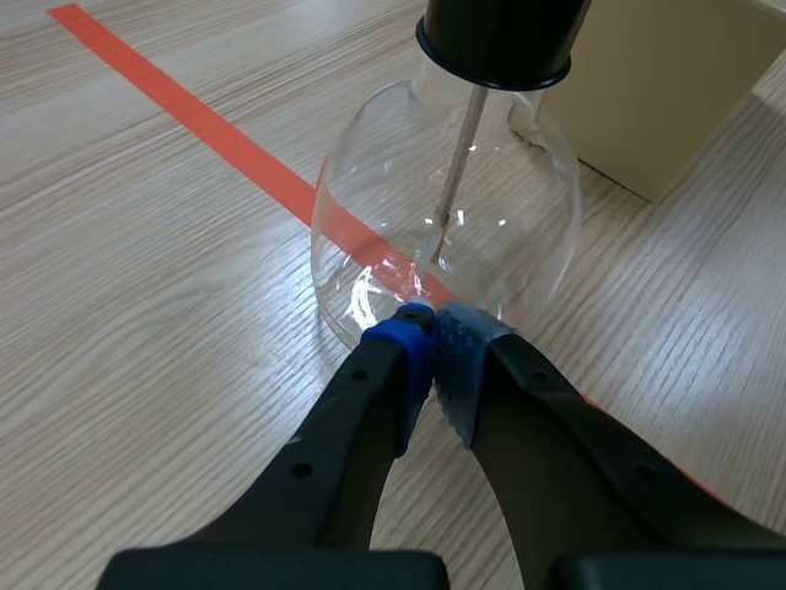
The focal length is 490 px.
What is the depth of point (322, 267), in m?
0.161
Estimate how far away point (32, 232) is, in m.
0.212
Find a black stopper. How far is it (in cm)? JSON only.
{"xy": [496, 37], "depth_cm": 10.5}
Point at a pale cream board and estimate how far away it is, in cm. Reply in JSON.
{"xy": [662, 86], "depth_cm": 23.1}
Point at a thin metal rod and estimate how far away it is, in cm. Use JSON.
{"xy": [455, 160], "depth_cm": 12.6}
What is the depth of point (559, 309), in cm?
22.3
